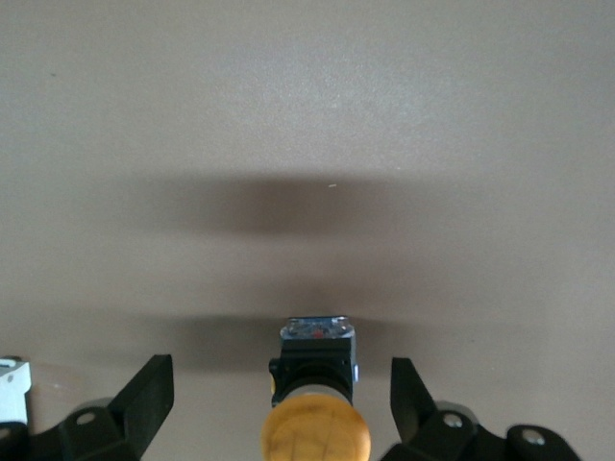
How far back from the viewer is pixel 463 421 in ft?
0.338

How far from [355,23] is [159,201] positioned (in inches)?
5.09

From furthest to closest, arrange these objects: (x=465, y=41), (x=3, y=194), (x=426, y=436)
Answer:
(x=3, y=194)
(x=465, y=41)
(x=426, y=436)

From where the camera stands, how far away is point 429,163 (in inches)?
7.19

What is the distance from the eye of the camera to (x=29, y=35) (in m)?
0.178

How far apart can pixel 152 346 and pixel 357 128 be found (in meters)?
0.162

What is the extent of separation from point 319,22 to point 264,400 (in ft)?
0.656

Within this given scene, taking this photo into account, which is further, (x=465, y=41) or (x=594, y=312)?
(x=594, y=312)

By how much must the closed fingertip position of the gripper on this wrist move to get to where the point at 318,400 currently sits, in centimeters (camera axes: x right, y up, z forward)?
(1.4, 0.4, -4.1)

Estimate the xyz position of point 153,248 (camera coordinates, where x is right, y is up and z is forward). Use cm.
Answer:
(-8.3, -0.9, 19.6)

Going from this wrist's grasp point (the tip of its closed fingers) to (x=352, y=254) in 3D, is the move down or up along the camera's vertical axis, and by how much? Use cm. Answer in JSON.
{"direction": "up", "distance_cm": 4.8}

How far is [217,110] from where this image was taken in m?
0.182

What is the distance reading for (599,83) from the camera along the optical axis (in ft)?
0.567

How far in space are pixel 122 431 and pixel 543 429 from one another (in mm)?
120

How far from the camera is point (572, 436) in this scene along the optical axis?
0.208 m

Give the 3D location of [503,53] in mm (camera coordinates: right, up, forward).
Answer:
(90, 84, 172)

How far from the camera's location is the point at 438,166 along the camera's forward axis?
183 millimetres

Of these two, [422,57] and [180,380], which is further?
[180,380]

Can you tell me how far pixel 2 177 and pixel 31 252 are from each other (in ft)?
0.135

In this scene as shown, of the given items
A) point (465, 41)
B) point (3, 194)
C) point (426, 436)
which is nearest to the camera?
point (426, 436)

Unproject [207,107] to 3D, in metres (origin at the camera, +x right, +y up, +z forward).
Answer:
(-0.050, 0.061, 0.182)

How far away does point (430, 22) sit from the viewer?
17.1 centimetres

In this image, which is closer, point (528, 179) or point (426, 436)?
point (426, 436)

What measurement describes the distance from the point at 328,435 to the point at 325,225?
0.322 ft

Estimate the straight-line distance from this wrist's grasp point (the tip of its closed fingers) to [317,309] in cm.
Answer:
4.2

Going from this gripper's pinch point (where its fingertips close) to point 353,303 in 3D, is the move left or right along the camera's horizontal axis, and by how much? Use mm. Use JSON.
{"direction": "right", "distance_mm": 34}

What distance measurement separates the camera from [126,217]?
0.634ft
